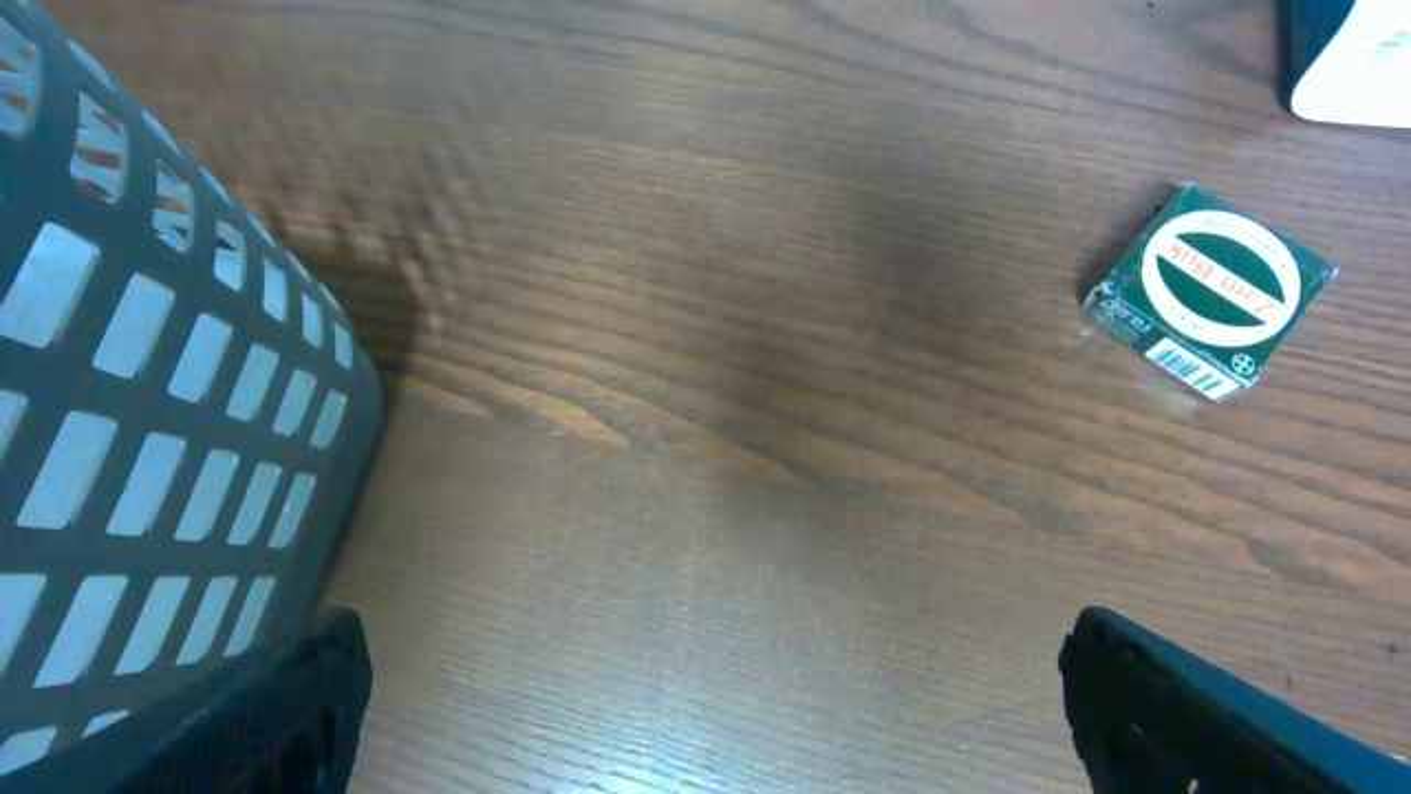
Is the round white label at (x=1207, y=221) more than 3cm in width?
Yes
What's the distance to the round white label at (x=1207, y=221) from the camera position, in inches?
11.0in.
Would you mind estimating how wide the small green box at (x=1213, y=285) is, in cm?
Maybe 6.2cm.
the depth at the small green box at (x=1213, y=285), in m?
It's roughly 0.272m from the lens.
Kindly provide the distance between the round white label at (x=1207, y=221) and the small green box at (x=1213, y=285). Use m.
About 0.027m.
